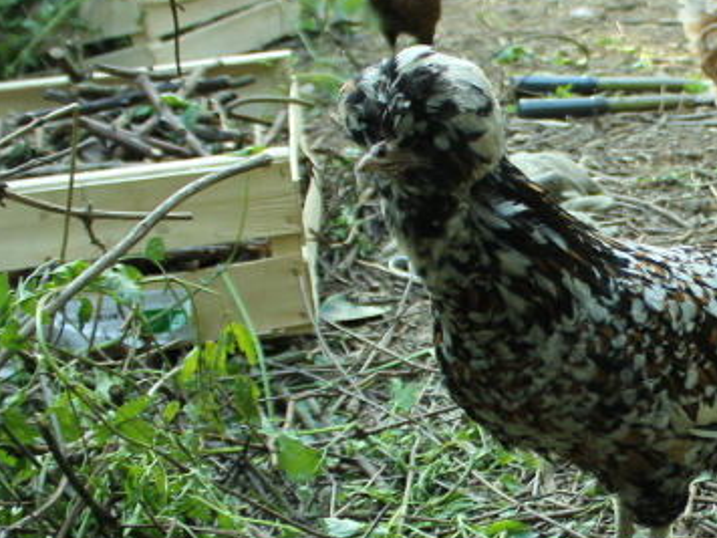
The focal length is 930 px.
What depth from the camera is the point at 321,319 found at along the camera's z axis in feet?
14.1

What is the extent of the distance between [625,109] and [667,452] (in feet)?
13.9

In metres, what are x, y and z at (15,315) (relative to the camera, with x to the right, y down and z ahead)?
(-0.97, 0.13, 2.72)

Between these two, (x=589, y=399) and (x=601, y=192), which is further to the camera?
(x=601, y=192)

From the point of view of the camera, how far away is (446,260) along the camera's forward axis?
2.08 meters

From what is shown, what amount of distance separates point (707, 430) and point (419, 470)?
1232mm

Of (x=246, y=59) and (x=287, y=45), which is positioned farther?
(x=287, y=45)

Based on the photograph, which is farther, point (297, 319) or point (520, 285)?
point (297, 319)

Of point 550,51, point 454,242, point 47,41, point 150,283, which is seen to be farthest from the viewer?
point 550,51

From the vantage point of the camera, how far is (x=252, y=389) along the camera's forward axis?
9.32ft

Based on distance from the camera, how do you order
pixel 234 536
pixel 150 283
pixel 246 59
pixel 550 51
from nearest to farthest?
1. pixel 234 536
2. pixel 150 283
3. pixel 246 59
4. pixel 550 51

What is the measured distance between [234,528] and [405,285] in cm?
214

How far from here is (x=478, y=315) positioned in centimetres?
213

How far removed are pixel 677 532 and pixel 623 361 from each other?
3.84 ft

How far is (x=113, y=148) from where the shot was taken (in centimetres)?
433

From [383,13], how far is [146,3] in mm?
1674

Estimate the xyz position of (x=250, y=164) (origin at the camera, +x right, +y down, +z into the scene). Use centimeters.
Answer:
(-29, -28, 254)

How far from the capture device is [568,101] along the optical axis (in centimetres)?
610

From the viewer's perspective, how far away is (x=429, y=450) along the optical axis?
3492mm

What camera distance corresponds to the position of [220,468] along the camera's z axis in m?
3.25

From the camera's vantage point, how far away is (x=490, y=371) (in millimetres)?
2224

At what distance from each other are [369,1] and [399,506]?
4.70 meters

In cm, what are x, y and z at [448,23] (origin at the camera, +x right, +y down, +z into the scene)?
(78, -212, 809)
